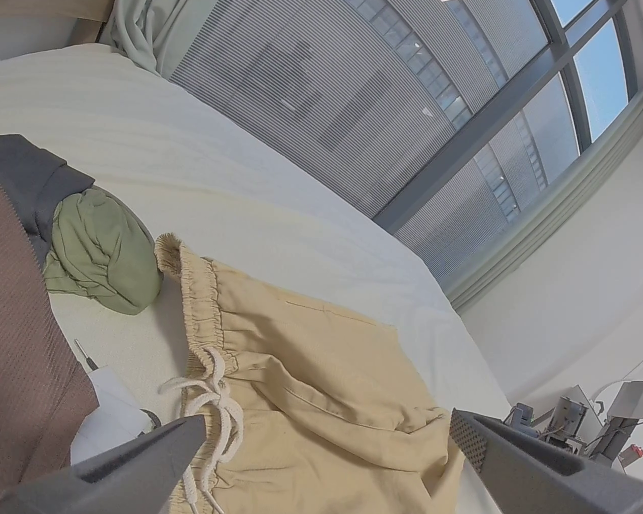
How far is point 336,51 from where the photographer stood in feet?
3.228

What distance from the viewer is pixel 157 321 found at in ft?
0.700

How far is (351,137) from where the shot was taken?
1255 millimetres

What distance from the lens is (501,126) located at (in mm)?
1182

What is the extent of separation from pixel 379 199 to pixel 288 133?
638 millimetres

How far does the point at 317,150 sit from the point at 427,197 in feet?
2.103

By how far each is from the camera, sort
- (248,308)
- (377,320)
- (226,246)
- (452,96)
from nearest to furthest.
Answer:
(248,308) → (226,246) → (377,320) → (452,96)

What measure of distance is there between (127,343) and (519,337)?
2.250 metres

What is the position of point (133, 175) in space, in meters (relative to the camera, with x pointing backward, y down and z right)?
(-0.318, -0.120, -0.263)

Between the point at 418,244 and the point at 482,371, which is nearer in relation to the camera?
the point at 482,371

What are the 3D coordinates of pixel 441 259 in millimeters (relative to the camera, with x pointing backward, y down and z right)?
(-1798, 9, 867)

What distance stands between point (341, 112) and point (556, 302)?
76.05 inches

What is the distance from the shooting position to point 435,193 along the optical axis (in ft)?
4.522

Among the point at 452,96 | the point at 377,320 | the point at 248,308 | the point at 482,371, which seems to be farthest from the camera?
the point at 452,96

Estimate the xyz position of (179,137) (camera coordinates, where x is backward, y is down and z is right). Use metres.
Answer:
(-0.506, -0.263, -0.304)

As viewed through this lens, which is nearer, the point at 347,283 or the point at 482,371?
the point at 347,283

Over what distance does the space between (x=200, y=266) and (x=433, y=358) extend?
1.966 ft

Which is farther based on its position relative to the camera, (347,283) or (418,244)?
(418,244)

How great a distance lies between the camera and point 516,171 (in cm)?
146.2

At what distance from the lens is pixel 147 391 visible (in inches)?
6.43

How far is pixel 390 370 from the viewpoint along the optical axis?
0.422 meters

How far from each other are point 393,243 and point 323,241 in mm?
796

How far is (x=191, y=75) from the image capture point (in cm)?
90.8
